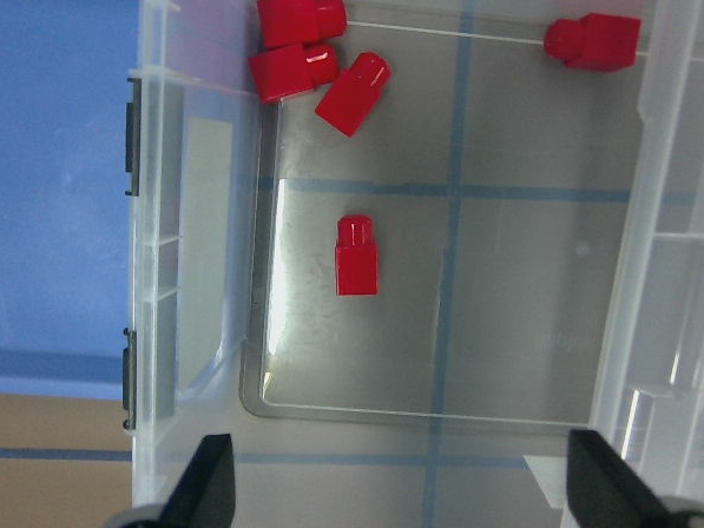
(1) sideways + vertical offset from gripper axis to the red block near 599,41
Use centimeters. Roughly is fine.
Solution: right 15, then up 17
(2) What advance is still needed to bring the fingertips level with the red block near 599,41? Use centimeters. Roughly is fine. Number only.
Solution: 24
